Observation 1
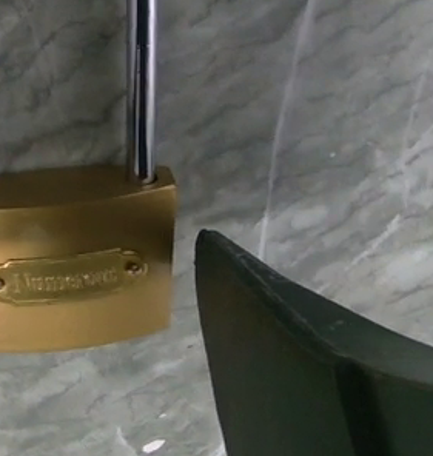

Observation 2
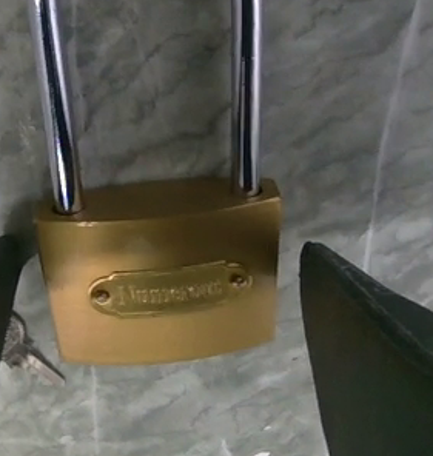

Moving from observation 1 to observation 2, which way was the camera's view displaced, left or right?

Left

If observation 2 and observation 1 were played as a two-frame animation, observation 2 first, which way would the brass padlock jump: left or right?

Left

